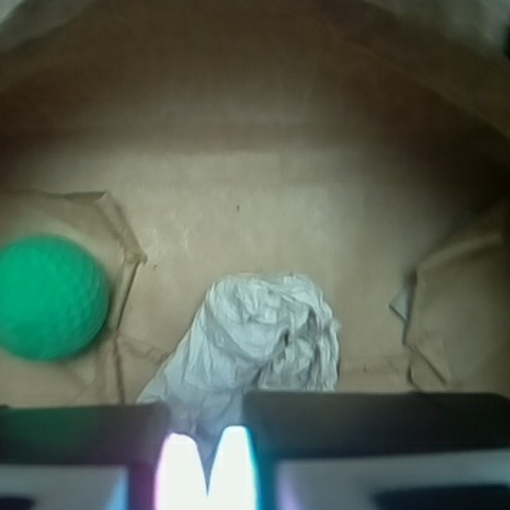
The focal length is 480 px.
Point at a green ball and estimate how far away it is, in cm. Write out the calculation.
Position in the image: (40, 288)
Opposite edges: (41, 236), (41, 359)
Apparent size = 359 - 236 = 123 px
Real size ~ 3.8 cm
Depth = focal length * real size / apparent size = 480 * 3.8 / 123 = 14.8 cm
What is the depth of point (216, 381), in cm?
15.8
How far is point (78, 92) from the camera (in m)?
0.163
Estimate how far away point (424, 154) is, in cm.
17.0
